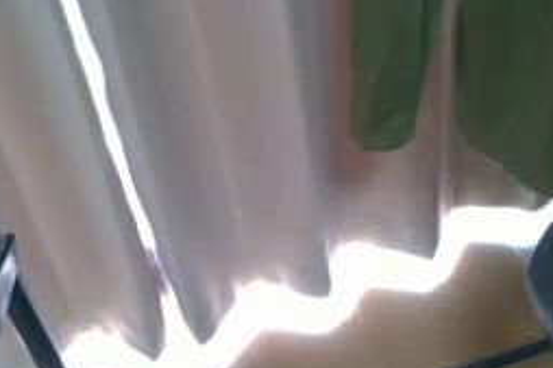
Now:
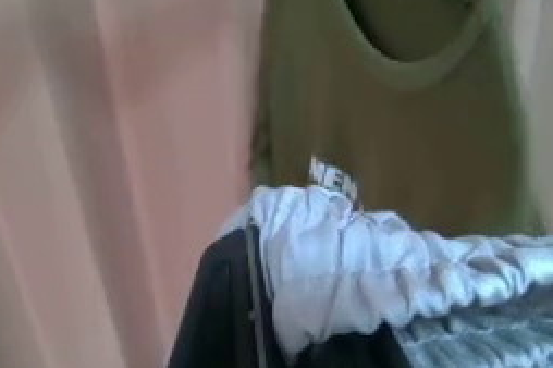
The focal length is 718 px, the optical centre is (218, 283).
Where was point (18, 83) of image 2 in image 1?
out of view
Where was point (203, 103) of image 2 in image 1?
out of view
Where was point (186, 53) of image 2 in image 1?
out of view
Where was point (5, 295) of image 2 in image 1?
out of view
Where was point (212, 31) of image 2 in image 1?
out of view
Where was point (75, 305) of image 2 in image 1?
out of view
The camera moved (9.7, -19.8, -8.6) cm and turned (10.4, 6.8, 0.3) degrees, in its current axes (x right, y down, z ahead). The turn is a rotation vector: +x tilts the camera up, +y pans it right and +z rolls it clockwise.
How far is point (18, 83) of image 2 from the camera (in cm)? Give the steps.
Match in image 1: out of view, so can't triangulate
Depth by eye ≈ 65.8 cm
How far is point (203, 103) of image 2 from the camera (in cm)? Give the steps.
Match in image 1: out of view, so can't triangulate
Depth by eye ≈ 72.3 cm
